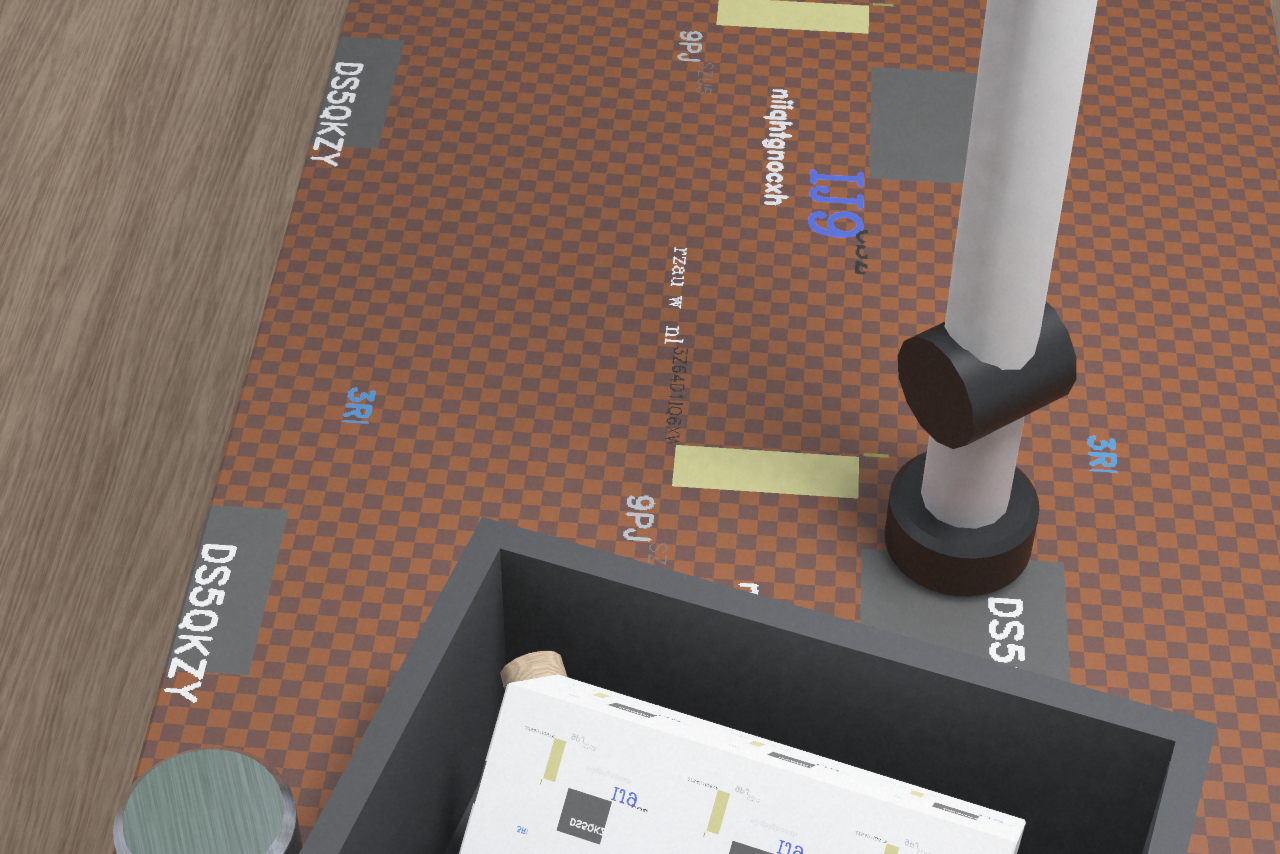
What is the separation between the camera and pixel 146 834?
0.84 meters

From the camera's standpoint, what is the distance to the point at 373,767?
86.3 cm

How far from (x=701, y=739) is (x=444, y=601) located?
0.466 feet

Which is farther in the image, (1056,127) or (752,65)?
(752,65)

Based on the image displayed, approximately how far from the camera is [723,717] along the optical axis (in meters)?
0.96

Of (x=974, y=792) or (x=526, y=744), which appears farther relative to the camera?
(x=974, y=792)

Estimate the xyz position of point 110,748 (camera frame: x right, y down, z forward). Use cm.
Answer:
(-44.6, 27.1, 196.3)

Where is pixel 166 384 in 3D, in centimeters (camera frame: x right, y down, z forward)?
(-45.9, -4.1, 225.7)

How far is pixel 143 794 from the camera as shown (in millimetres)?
851

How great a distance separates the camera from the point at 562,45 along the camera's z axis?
4.455ft

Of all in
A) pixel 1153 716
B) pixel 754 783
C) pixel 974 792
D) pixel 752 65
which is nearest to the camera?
pixel 754 783

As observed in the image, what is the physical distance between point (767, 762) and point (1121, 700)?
0.16 meters

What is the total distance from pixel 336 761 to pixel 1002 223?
1.200 ft

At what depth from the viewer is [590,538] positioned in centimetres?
109.8

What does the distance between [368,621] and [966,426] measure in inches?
11.29

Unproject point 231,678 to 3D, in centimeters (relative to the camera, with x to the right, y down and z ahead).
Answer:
(-18.2, 11.2, 104.0)

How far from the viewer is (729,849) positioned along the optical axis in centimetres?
80.8

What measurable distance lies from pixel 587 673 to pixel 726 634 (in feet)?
0.26

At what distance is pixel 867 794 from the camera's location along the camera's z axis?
0.80 meters

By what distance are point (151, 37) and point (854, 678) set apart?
1.91 meters

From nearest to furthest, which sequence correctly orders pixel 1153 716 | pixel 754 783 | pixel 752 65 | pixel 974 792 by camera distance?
pixel 754 783 → pixel 1153 716 → pixel 974 792 → pixel 752 65

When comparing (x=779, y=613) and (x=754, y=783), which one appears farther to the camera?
(x=779, y=613)

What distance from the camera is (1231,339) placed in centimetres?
119.5
